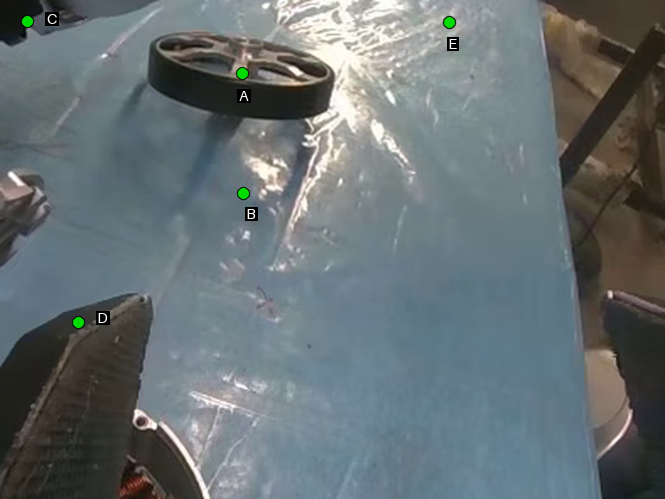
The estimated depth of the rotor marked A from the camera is 0.27 meters.
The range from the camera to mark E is 0.45 meters.
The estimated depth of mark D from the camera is 0.08 meters.
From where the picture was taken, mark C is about 0.22 meters away.
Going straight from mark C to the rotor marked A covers 0.08 meters.
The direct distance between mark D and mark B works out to 0.19 meters.
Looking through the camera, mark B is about 0.27 meters away.
